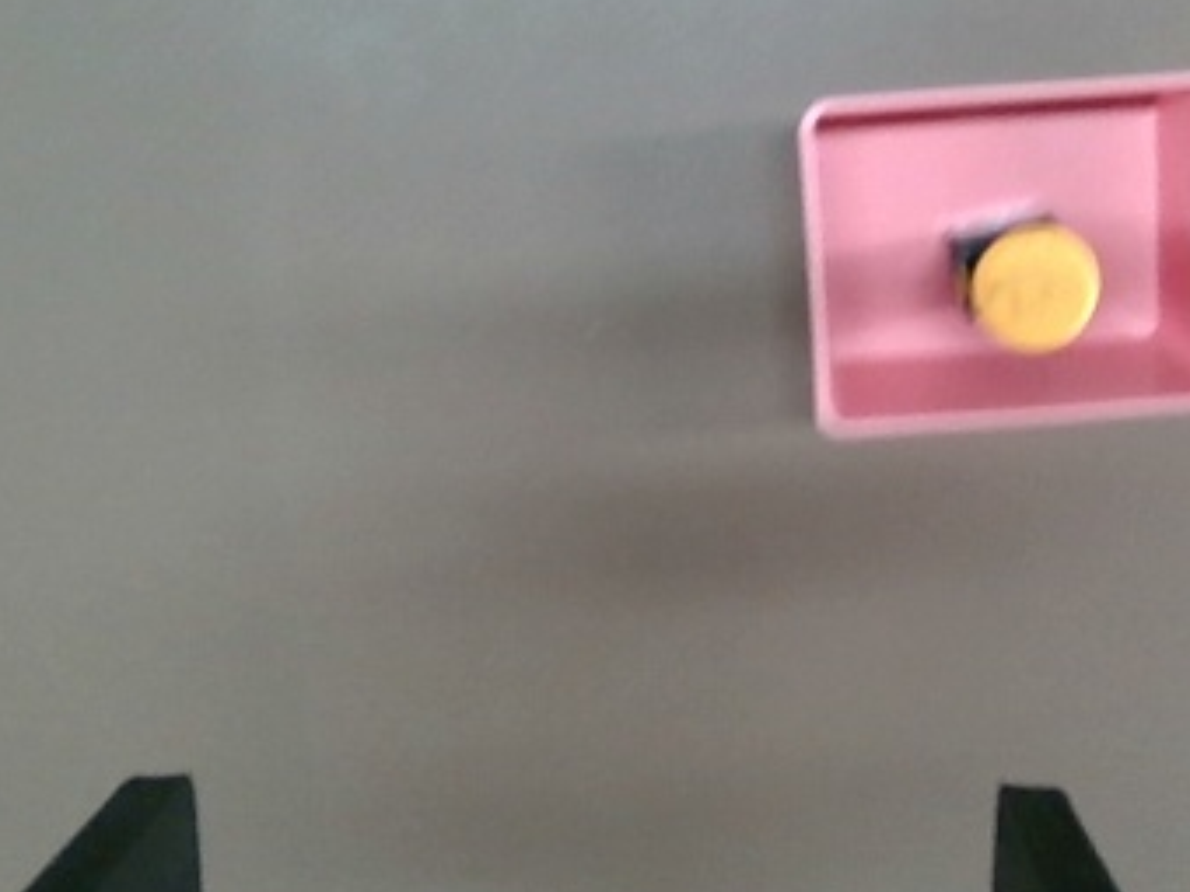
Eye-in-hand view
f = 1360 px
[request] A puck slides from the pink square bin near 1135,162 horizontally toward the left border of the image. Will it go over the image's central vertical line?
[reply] Yes
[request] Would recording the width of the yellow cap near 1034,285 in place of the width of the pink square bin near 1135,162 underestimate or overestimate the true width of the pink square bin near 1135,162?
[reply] Underestimate
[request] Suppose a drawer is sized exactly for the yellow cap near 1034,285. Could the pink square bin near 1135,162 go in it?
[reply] No
